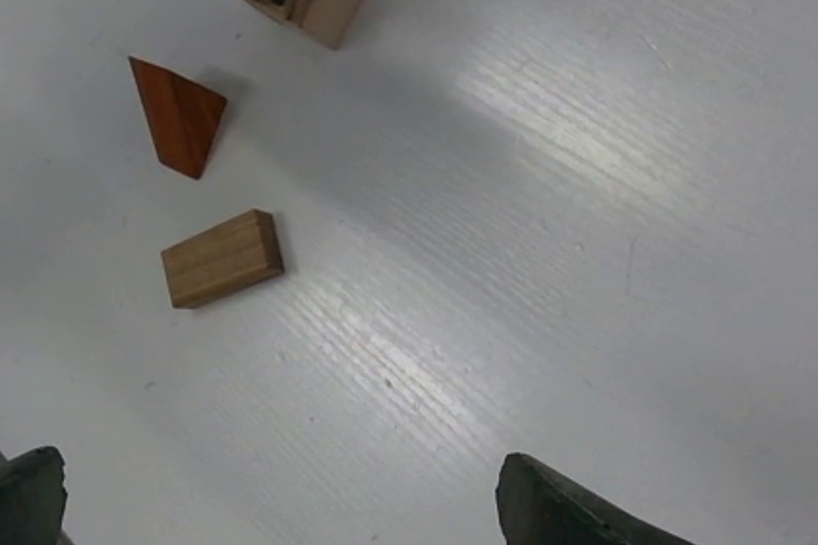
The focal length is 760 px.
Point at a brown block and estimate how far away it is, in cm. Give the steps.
Location: (227, 259)
Opposite edges: (210, 231), (235, 292)
Span in the image = √((235 − 210)² + (292 − 231)²) = 66 px
Physical span ≈ 3.2 cm
Distance = focal length × physical span ÷ span in the image = 760 × 3.2 ÷ 66 = 36.8 cm
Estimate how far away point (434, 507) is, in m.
0.32
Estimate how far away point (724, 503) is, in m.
0.26
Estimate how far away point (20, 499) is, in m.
0.13
